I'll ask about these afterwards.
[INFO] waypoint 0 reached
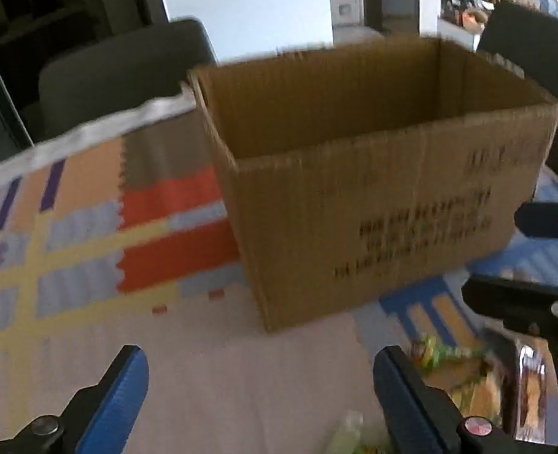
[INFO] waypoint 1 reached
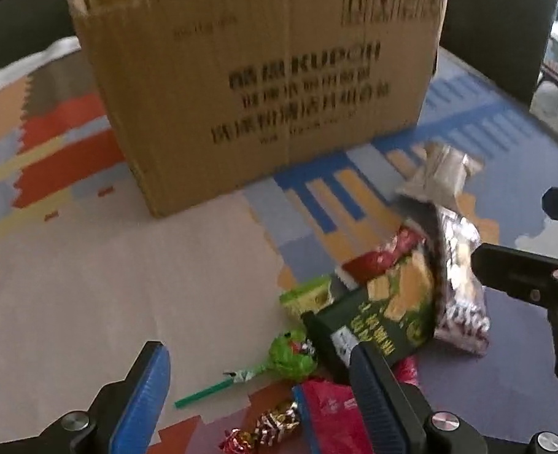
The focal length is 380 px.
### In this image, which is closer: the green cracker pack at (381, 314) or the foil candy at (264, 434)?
The foil candy.

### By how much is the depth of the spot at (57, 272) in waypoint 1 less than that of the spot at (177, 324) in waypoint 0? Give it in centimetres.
5.9 centimeters.

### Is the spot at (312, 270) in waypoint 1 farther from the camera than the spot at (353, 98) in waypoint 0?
No.

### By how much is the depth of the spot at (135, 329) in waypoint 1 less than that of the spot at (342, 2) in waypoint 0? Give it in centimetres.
291.5 centimeters.

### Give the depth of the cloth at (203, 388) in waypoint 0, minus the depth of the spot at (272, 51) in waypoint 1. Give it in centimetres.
5.6 centimeters.

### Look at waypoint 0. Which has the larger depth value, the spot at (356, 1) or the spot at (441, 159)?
The spot at (356, 1).

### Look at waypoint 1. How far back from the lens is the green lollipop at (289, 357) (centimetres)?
17.5 centimeters.

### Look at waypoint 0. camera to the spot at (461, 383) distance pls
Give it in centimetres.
22.9 centimeters.

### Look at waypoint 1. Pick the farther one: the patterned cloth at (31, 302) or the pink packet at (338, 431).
The patterned cloth.

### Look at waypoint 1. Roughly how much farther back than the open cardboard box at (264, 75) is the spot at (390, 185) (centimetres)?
6.6 centimeters.

